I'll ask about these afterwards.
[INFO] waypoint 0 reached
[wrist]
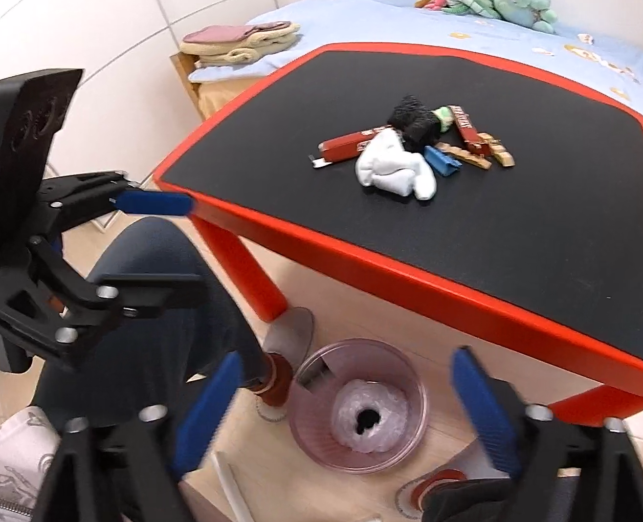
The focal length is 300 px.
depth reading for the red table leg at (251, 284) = 631 mm
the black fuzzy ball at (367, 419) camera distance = 540 mm
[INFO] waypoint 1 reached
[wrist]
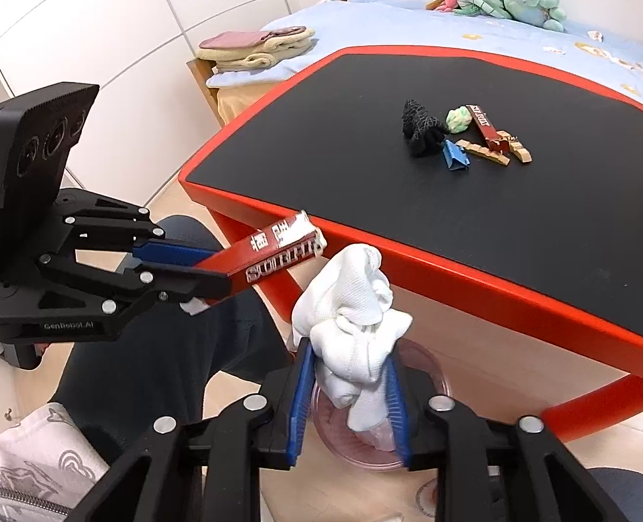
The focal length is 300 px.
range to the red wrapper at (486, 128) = 252 mm
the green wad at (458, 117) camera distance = 277 mm
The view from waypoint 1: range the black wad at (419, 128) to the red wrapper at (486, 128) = 72 mm
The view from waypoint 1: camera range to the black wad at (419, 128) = 263 mm
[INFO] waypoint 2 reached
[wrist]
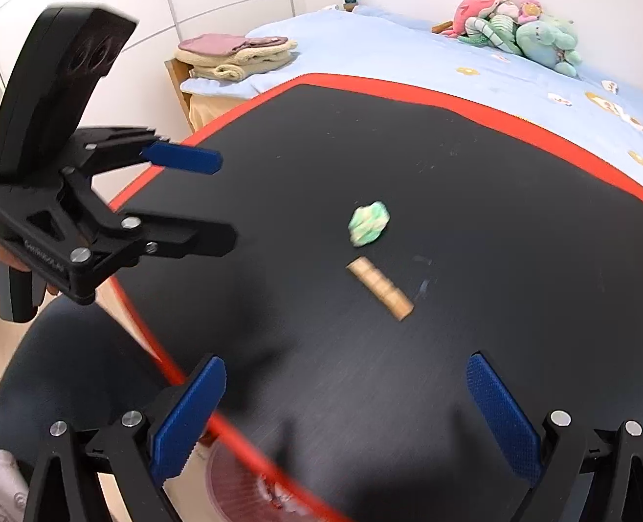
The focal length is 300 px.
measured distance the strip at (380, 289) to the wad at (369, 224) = 55 mm
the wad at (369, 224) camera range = 234 mm
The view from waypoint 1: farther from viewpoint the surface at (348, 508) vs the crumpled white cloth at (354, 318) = The surface at (348, 508)
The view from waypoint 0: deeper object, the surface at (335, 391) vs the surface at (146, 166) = The surface at (146, 166)
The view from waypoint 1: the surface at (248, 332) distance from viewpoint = 349 mm
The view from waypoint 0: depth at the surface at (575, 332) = 141 mm
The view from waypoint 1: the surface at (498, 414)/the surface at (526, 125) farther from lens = The surface at (498, 414)
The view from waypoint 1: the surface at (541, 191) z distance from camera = 210 mm
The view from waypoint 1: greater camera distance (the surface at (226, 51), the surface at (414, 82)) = The surface at (226, 51)
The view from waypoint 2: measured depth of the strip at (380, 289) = 209 mm
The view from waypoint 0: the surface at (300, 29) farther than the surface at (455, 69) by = 494 mm
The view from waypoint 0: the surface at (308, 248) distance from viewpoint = 246 mm
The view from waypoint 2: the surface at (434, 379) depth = 167 mm
